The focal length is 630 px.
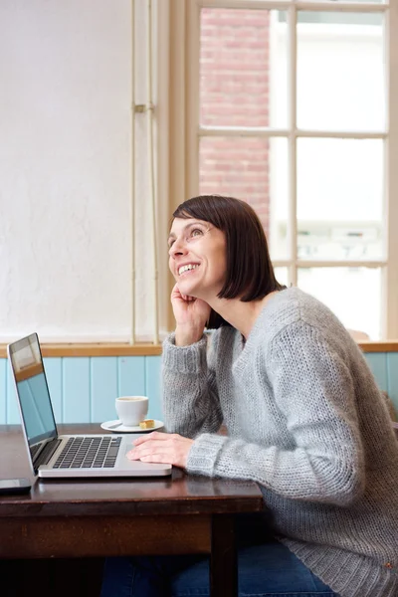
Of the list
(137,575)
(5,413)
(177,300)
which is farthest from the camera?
(5,413)

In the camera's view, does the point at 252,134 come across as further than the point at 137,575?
Yes

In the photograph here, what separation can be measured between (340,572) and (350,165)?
5.88 feet

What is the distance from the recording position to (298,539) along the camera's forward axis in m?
1.20

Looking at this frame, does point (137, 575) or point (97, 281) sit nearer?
point (137, 575)

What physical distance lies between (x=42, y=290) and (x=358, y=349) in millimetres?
1353

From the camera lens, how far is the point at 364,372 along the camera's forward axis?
122 cm

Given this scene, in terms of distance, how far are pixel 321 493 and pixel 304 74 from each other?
75.9 inches

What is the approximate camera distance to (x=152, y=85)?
2314 millimetres

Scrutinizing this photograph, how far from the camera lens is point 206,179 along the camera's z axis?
2.47 m

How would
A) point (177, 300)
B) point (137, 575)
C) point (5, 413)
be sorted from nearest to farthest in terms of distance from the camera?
1. point (137, 575)
2. point (177, 300)
3. point (5, 413)

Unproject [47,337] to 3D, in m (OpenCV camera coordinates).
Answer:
(-0.55, 0.14, 2.27)

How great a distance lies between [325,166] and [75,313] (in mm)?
1148

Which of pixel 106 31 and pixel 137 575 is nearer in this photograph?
pixel 137 575

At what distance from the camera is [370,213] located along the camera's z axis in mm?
2568

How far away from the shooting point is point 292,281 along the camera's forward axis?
2.46 m

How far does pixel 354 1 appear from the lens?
99.5 inches

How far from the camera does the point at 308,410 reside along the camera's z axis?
1073mm

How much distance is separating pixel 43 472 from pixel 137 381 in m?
1.12

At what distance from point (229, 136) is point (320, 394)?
63.9 inches

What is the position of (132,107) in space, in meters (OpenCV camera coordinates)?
(-0.24, -0.69, 2.28)

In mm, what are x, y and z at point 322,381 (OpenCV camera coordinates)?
(212, 142, 1082)

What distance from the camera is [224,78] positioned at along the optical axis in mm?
2502
